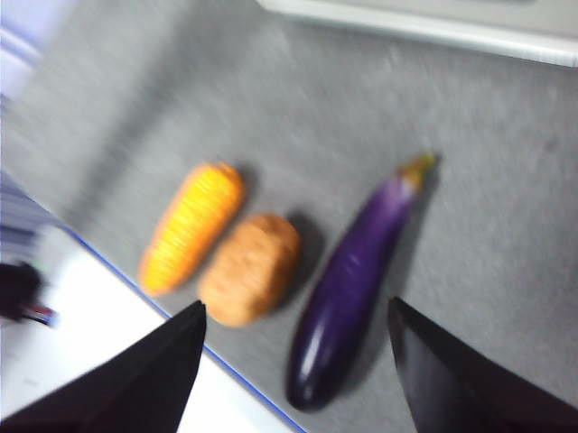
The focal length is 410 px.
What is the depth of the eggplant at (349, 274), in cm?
28.6
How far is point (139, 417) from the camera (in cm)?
8.2
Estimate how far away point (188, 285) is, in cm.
38.6
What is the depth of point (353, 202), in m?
0.327
